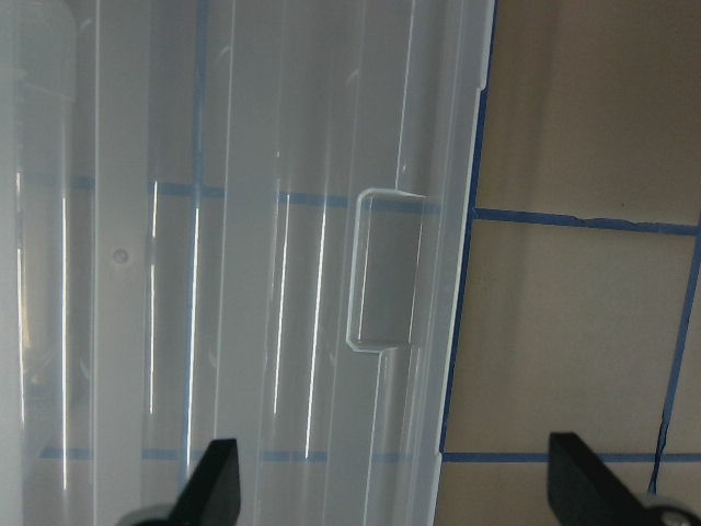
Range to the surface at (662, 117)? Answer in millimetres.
It's roughly 472mm from the lens.

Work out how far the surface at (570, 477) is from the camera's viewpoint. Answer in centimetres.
It's about 13.1cm away.

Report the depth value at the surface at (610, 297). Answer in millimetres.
Depth: 495mm.

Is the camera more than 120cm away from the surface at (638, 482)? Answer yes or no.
no

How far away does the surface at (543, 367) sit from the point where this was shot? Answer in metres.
0.498m from the camera.

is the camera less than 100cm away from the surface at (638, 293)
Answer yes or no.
yes

